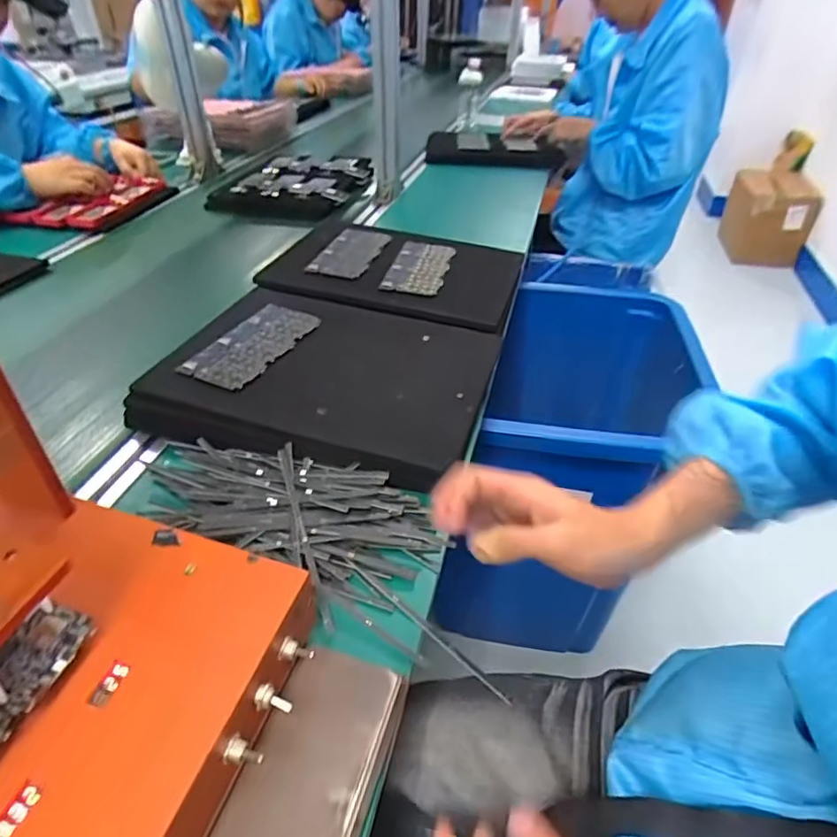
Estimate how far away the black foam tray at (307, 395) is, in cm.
57.3
